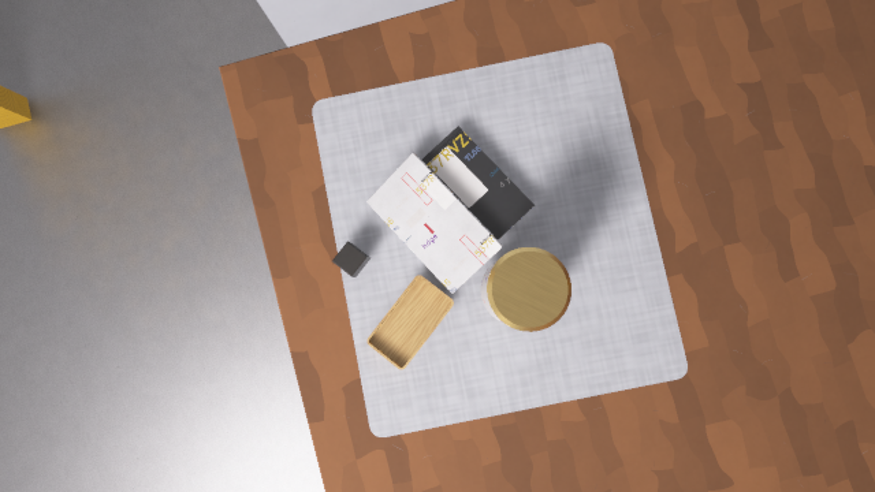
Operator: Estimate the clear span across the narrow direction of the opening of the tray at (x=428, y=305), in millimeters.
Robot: 46 millimetres.
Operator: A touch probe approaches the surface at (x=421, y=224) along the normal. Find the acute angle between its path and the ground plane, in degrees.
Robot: 73°.
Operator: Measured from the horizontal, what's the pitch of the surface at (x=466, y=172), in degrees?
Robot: 0°.
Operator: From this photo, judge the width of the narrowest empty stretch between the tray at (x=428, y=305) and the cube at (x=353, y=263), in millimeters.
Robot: 51 millimetres.
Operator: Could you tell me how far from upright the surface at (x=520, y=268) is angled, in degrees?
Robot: 90°.
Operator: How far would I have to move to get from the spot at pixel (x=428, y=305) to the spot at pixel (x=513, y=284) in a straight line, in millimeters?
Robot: 135 millimetres.
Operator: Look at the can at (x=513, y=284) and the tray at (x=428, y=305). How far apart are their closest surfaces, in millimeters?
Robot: 30 millimetres.
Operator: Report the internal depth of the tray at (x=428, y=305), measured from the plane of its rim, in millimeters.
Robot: 9 millimetres.
